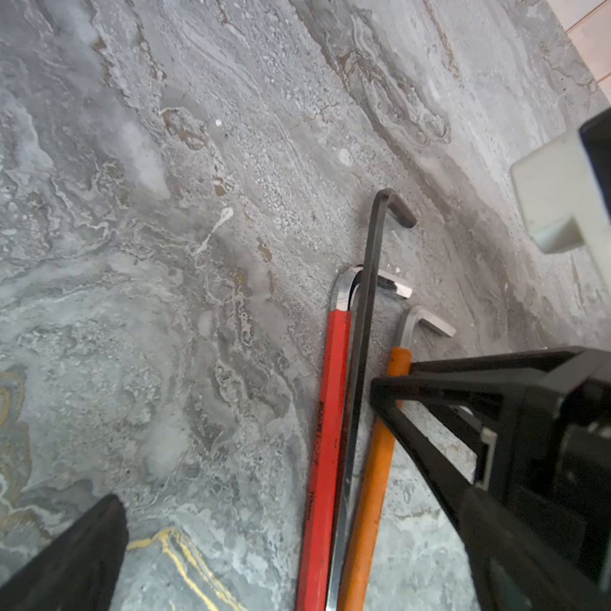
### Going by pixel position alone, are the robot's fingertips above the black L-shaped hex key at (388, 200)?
No.

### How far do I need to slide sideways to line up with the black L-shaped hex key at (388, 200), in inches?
It's 2.3 in right.

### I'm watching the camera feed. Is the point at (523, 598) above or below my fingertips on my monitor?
In the photo, the point at (523, 598) is below the fingertips.

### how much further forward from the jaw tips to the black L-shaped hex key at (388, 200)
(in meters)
0.146 m or so.

